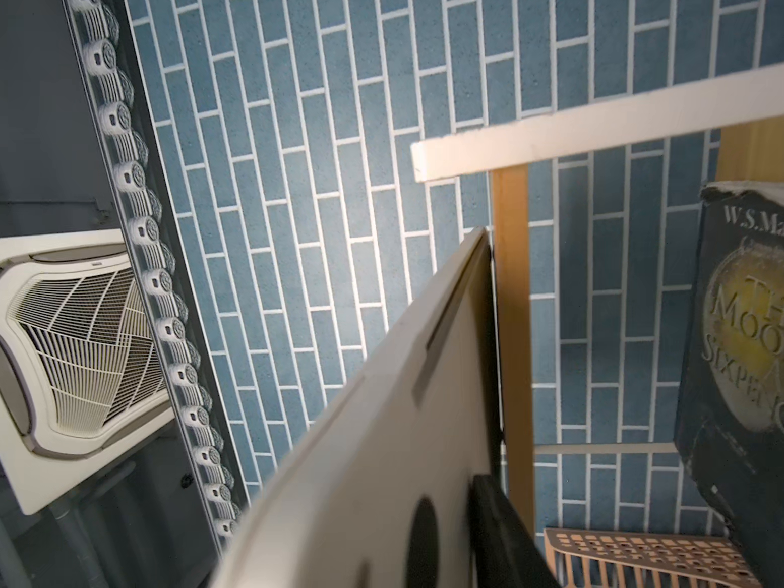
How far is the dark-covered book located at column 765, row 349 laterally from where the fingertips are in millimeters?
206 to the right

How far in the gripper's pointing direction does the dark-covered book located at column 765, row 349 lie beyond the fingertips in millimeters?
106

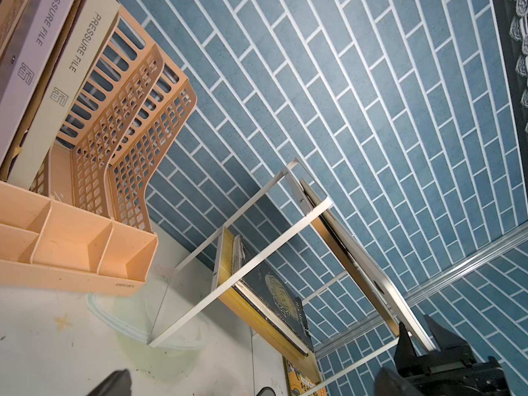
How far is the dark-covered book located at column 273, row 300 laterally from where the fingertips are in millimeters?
36 to the right

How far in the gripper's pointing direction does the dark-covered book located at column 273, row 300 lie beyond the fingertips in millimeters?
281

